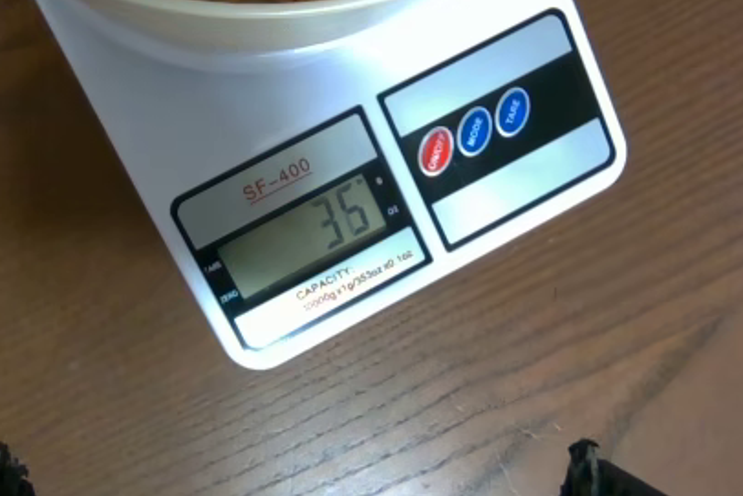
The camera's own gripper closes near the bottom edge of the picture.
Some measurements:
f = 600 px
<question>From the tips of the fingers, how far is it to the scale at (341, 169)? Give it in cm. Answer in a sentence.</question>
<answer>Measured at the fingertips, my distance to the scale at (341, 169) is 11.7 centimetres.</answer>
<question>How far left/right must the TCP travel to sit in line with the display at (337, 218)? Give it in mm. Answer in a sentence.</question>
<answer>The left/right gap between the gripper fingers and the display at (337, 218) measures 13 millimetres to the right.</answer>
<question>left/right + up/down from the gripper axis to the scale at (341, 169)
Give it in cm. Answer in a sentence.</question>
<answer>In the gripper's own frame, pointing the fingers straight at the scale at (341, 169) calls for a shift of 1.4 centimetres to the right and 2.1 centimetres up.</answer>
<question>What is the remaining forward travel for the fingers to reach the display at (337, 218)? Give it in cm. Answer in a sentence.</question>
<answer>The forward offset of the display at (337, 218) from the gripper's fingertips along the tool axis is 10.9 centimetres.</answer>
